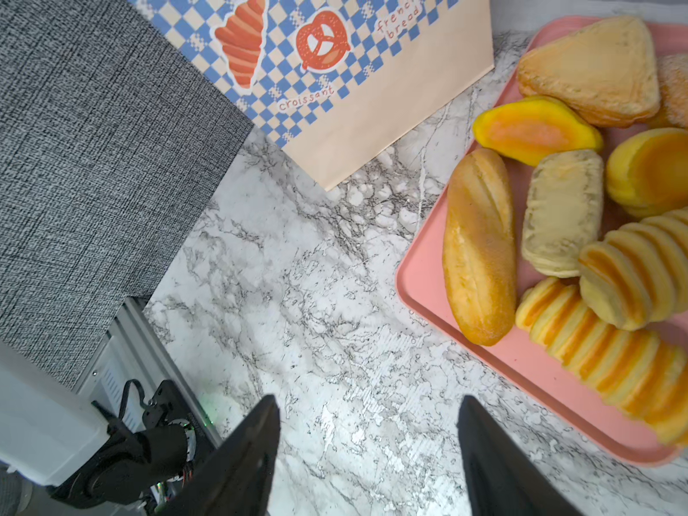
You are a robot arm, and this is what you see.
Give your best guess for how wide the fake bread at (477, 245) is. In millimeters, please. 69
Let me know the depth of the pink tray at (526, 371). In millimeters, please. 278
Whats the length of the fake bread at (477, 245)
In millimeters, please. 194
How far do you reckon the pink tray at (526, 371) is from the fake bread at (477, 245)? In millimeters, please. 124
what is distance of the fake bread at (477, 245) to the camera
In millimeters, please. 276
